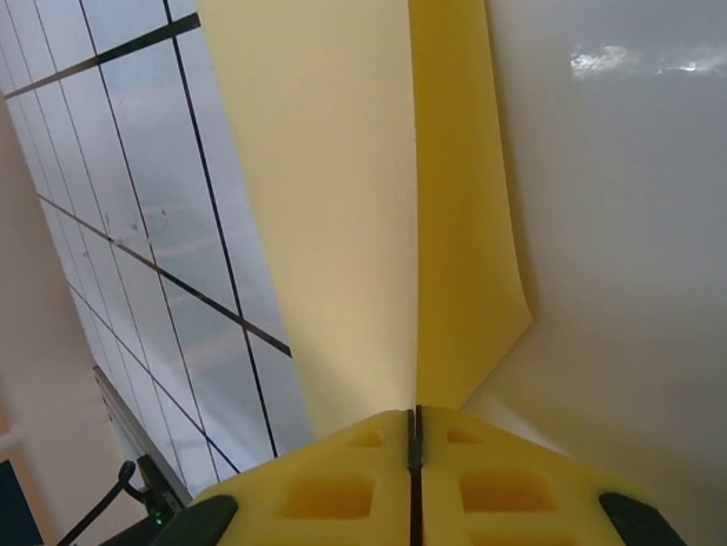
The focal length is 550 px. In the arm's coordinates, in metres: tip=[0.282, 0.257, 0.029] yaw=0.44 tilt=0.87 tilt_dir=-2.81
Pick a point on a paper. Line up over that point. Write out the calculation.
Paper: pixel (336, 176)
Spot straight below the gripper: (484, 395)
Error right in the image ≈ -0.038 m
Error up in the image ≈ 0.036 m
Image right, in the arm's axes = (cos(yaw), sin(yaw)) = (cos(0.44), sin(0.44)) = (0.905, 0.426)
Image up, in the arm's axes = (-sin(yaw), cos(yaw)) = (-0.426, 0.905)
Move = error right × image right + error up × image up = -0.038 × (0.905, 0.426) + 0.036 × (-0.426, 0.905) = (-0.050, 0.016) m
New position = tip + move = (0.282, 0.257) + (-0.050, 0.016) = (0.232, 0.273) m
Length of the move = √((-0.050)² + 0.016²) = 0.052 m
Lined up to begin with (within 0.02 m)? 0.052 ≥ 0.02, so no
